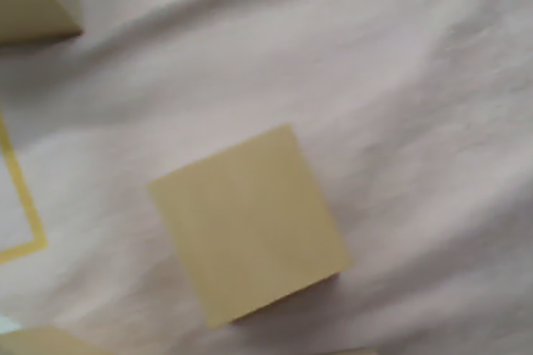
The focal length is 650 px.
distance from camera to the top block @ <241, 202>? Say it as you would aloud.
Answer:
twenty-four centimetres
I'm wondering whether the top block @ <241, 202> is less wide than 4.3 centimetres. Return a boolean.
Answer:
false
